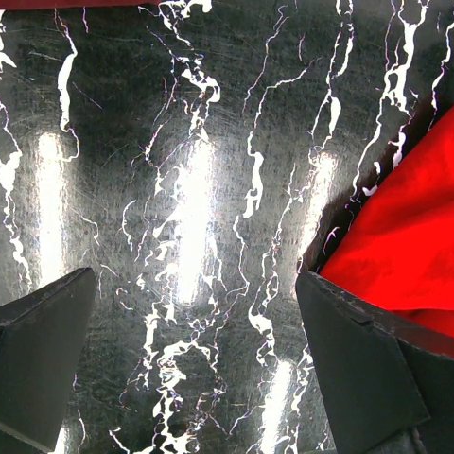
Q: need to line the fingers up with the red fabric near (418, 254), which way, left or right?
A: right
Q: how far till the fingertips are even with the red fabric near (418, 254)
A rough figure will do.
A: 0.09m
